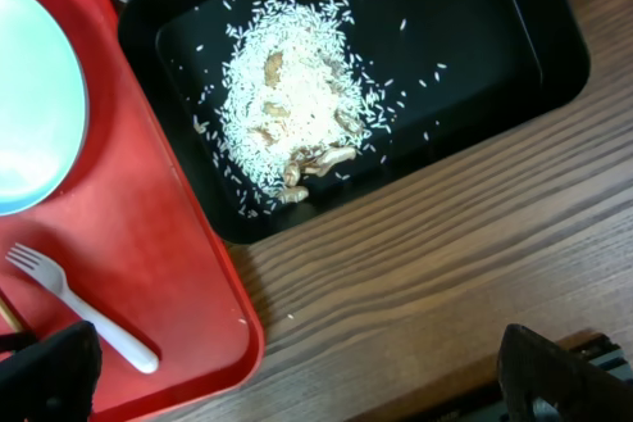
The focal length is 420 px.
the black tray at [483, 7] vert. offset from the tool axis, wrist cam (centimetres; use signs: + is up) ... 6.8
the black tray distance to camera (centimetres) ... 28.8
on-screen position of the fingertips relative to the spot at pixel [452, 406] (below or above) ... above
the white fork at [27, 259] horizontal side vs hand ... left
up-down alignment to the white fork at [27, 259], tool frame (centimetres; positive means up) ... -13.1
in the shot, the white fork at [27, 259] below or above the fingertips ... above
